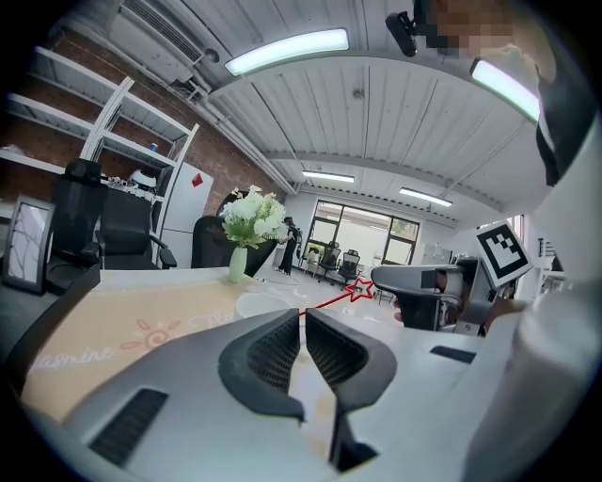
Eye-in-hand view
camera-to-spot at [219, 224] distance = 2 feet.
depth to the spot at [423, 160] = 6 feet.
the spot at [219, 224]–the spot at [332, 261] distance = 13 feet.
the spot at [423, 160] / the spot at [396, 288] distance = 10 feet.
